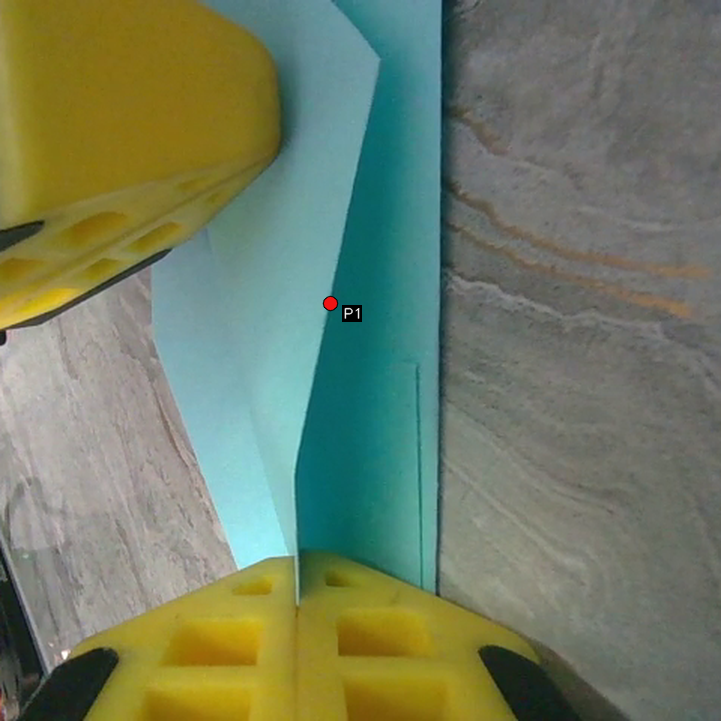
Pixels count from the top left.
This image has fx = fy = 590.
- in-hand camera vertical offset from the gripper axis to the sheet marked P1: 42 mm up.
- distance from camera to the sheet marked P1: 88 mm.
